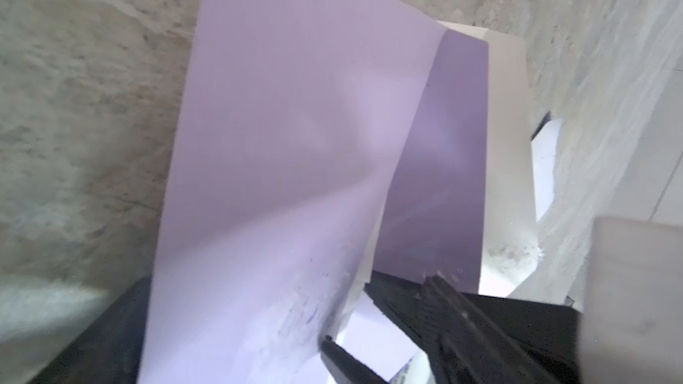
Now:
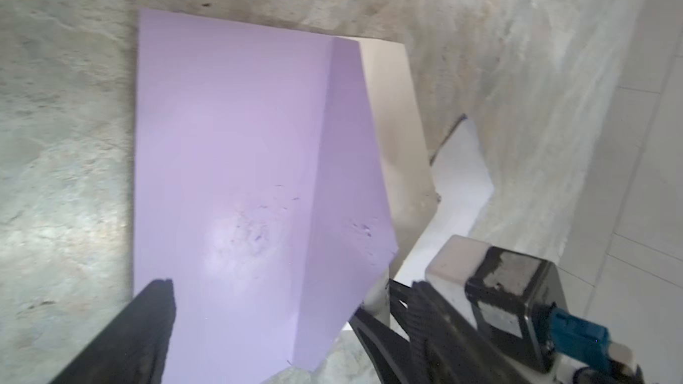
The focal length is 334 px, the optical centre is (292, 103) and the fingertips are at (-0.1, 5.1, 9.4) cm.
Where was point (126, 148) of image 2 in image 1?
[154, 205]
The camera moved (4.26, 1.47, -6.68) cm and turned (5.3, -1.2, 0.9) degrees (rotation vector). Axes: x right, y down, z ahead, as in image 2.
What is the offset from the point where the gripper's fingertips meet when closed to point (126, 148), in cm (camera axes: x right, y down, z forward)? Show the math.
In image 1: (154, 205)
Lens distortion: small
Without the rotation = (154, 205) rotated by (-5.3, 1.2, -0.9) degrees = (160, 241)
Shift in y = 241 − 148 = 93 px
Pixels from centre = 241 − 103 = 138 px
Depth = (focal length × move down − pixels from centre × move ahead) ÷ shift = (334 × 1.47 − 138 × (-6.68)) ÷ 93 = (490.98 − (-921.84)) ÷ 93 = 1412.82 ÷ 93 = 15.2 cm
Right of the camera ≈ -7.5 cm
Down from the camera ≈ 1.9 cm
Offset = (right, down, depth) − fingertips = (-7.5, 1.9, 15.2) − (-0.1, 5.1, 9.4) = (-7.4, -3.2, 5.8) cm
Between the fingers? no
